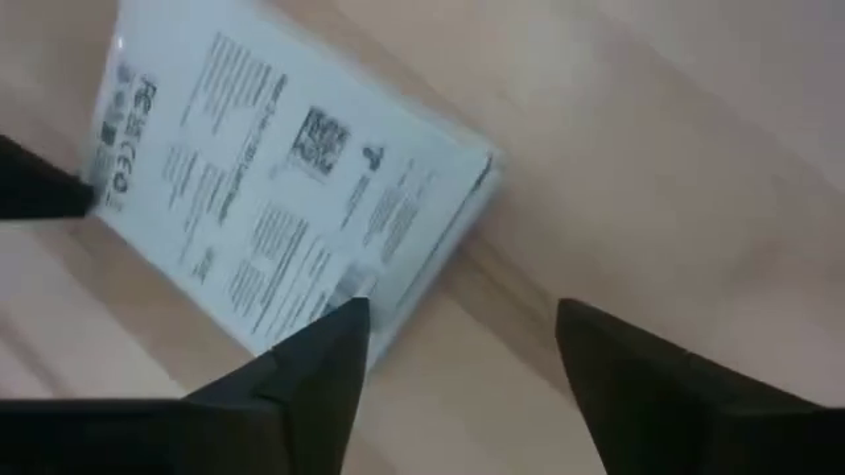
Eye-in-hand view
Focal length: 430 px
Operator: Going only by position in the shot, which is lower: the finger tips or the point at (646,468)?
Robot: In the shot, the point at (646,468) appears lower than the finger tips.
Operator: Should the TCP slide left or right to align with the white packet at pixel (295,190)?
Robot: Going by the photo, left.
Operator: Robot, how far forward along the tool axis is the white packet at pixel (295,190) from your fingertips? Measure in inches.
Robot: Around 1.3in to go.
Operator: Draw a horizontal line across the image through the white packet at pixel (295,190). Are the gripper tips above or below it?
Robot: The gripper tips appear below the white packet at pixel (295,190) in the image.
